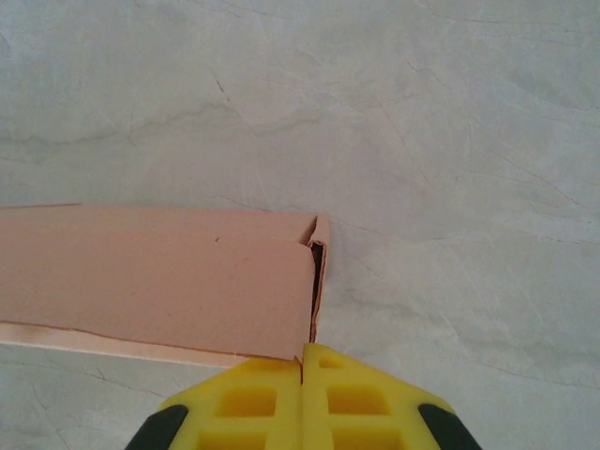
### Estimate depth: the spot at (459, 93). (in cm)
The spot at (459, 93) has a depth from the camera of 22.1 centimeters.

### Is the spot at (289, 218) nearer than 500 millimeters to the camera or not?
Yes

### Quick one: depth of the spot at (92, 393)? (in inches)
The range from the camera to the spot at (92, 393) is 8.5 inches.

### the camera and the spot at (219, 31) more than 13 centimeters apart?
Yes

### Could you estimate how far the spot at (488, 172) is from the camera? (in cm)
The camera is separated from the spot at (488, 172) by 21.2 centimeters.

